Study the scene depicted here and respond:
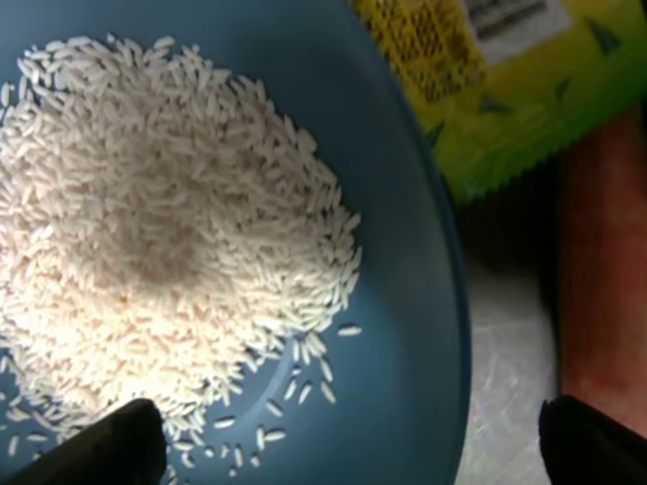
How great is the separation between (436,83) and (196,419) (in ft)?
0.389

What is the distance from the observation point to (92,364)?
0.149 metres

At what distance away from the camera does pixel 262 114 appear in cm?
12.3

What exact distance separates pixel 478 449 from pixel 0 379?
0.149 meters

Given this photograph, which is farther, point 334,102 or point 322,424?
point 322,424

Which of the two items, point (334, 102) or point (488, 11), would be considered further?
point (334, 102)

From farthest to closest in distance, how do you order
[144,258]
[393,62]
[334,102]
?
[144,258]
[334,102]
[393,62]

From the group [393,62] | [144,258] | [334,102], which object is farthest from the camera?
[144,258]

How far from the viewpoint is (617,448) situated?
66 millimetres

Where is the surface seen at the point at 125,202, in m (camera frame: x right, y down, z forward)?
(-0.054, -0.011, 0.134)

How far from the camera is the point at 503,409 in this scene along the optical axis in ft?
0.432

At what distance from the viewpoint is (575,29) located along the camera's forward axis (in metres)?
0.086

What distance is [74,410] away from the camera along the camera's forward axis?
0.509ft

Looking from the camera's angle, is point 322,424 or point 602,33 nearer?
point 602,33

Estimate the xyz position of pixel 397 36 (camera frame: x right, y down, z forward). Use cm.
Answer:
(1.2, -3.4, 8.1)

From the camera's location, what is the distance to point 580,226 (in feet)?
0.336

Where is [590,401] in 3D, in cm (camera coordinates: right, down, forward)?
(6.0, 3.6, 10.5)

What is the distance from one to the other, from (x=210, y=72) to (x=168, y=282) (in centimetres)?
5.7

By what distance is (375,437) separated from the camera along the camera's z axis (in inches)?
4.86

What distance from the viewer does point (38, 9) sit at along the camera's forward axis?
0.127 metres

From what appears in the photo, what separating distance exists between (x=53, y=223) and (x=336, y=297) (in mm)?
82

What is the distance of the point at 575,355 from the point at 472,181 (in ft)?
0.181

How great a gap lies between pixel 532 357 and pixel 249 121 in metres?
0.097
